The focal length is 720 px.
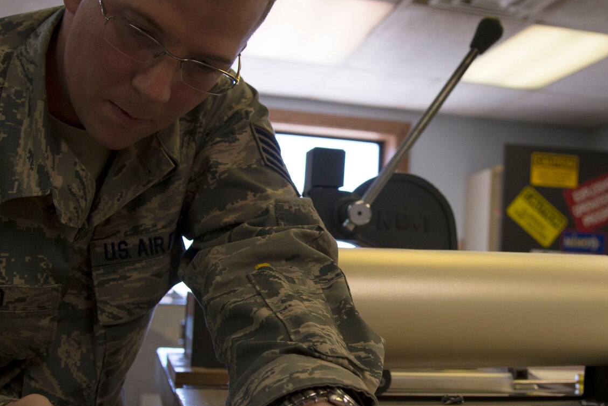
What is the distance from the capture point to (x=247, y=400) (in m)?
0.57

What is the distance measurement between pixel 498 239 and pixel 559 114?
3.69 feet

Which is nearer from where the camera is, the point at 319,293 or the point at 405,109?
the point at 319,293

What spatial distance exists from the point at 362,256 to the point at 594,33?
321cm

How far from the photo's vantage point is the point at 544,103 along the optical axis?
497 cm

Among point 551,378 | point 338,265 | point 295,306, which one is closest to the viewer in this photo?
point 295,306

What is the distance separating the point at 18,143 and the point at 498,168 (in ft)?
15.0

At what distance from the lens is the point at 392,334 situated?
0.82m

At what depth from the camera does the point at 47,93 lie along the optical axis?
816mm

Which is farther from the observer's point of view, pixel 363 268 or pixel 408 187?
pixel 408 187

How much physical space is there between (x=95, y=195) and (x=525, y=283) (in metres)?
0.51

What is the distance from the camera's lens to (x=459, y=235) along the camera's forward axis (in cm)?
564

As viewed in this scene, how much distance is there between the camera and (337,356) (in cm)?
61

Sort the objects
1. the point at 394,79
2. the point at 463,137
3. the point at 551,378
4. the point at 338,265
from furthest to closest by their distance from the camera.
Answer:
the point at 463,137
the point at 394,79
the point at 551,378
the point at 338,265

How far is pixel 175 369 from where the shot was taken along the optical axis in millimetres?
980

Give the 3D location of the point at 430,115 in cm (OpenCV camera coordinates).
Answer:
(20, -13, 111)

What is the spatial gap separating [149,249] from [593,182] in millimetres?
4358

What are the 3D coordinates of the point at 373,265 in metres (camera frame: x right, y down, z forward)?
(0.08, 0.07, 0.83)

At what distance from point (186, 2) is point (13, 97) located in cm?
23

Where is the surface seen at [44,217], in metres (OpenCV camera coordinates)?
(-0.28, 0.02, 0.76)

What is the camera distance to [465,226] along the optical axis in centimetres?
541

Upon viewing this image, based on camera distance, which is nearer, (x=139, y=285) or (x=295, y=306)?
(x=295, y=306)

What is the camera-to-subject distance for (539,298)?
86 cm
